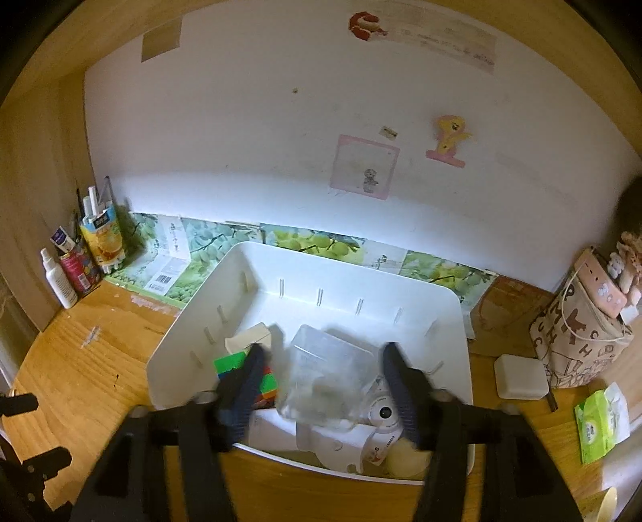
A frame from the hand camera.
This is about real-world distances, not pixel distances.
Distance (pixel (246, 260), pixel (172, 269)) ... 17.9 cm
pixel (194, 322) z distance from camera ... 25.1 cm
pixel (246, 260) distance to camera ... 34.1 cm
Distance (pixel (469, 336), pixel (194, 322)) ... 39.7 cm
depth order pixel (172, 269) vs pixel (422, 393) - farther ... pixel (172, 269)
true distance pixel (444, 121) to pixel (422, 393) ... 26.8 cm
farther item, pixel (230, 182) vs pixel (444, 121) ... pixel (230, 182)
pixel (469, 336) depth (from camera) ... 34.7 cm
